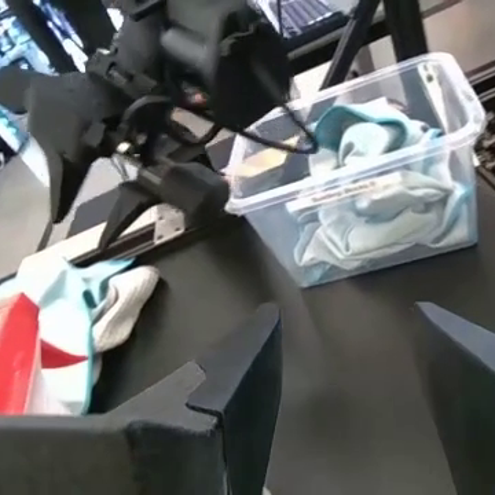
(1) Along the direction of approach, how far does the light blue towel @ x=407, y=213 lie ahead of the tips, in millimeters?
Solution: About 332 mm
(2) In which direction and by how much should the end effector translate sideways to align with the light blue towel @ x=407, y=213, in millimeters?
Solution: Right 86 mm
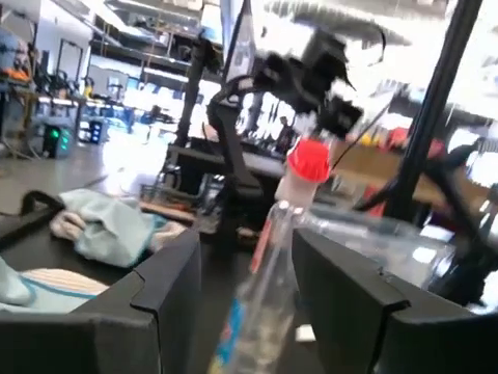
(3) Along the direction of approach, how far does the bottle @ x=259, y=318 lie ahead of the tips, in millimeters?
Solution: About 130 mm
(4) In which direction and by how much should the end effector translate sideways to align with the bottle @ x=259, y=318, in millimeters?
Solution: Right 26 mm
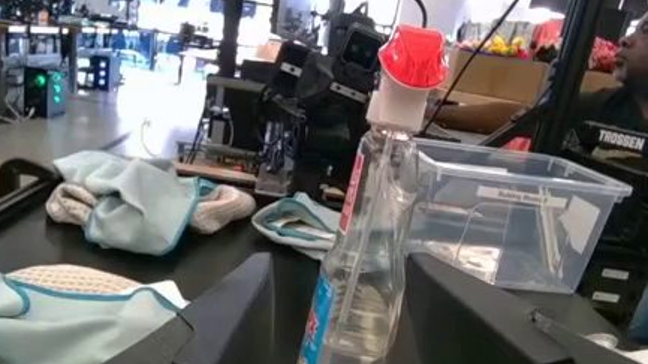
(5) Along the direction of approach, how far does the bottle lie ahead of the tips, in millimeters?
Solution: About 144 mm
(6) In which direction and by how much should the end effector translate sideways to align with the bottle, in millimeters?
Solution: Right 24 mm
